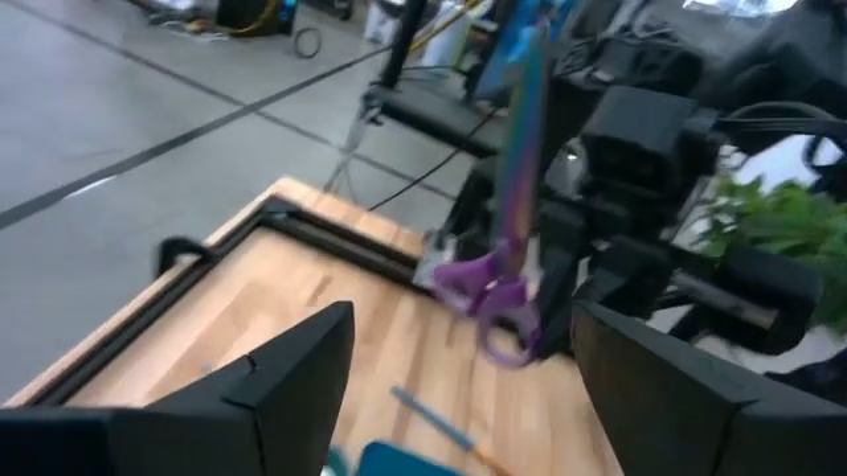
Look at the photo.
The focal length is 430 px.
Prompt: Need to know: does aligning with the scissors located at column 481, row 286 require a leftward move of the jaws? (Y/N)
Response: N.

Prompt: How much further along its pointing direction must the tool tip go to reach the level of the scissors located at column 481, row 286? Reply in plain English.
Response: Ignoring sideways offset, the scissors located at column 481, row 286 are ahead of the fingertips along the gripper's axis by 9.7 cm.

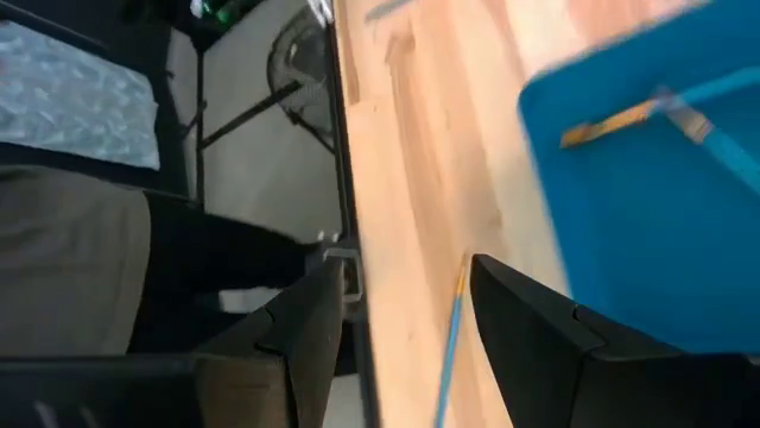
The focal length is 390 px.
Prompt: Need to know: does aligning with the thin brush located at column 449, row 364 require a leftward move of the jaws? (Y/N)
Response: N.

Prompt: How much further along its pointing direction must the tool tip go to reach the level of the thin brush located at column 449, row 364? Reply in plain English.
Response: Ignoring sideways offset, the thin brush located at column 449, row 364 is ahead of the fingertips along the gripper's axis by 15.3 cm.

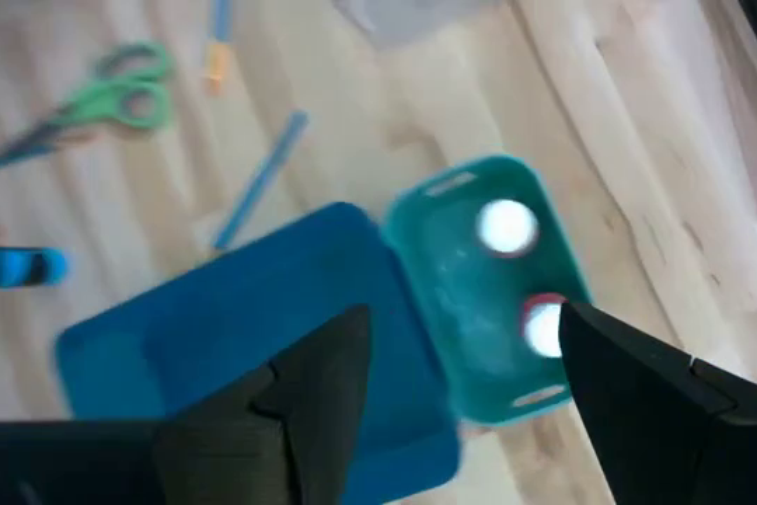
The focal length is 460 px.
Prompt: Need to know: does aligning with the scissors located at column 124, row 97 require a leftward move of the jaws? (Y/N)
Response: Y.

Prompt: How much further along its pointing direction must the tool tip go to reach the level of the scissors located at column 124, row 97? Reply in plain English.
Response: Ignoring sideways offset, the scissors located at column 124, row 97 are ahead of the fingertips along the gripper's axis by 31.5 cm.

